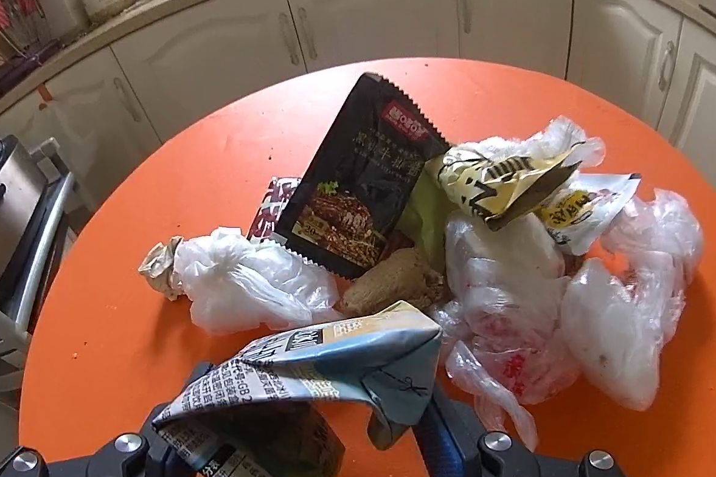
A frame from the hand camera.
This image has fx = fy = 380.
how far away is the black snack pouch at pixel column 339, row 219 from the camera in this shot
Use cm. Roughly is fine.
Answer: Its depth is about 16 cm.
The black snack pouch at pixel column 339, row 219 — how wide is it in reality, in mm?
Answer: I'd put it at 45 mm.
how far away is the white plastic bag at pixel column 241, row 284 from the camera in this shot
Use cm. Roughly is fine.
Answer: It's about 16 cm away.
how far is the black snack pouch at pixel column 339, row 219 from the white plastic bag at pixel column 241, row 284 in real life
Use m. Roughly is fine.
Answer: roughly 0.05 m
